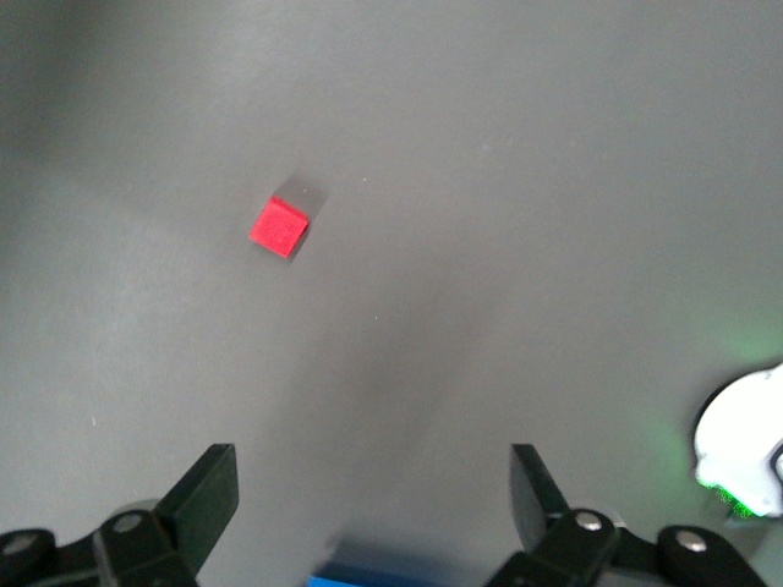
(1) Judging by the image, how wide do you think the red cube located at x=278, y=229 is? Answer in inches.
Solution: 1.4 in
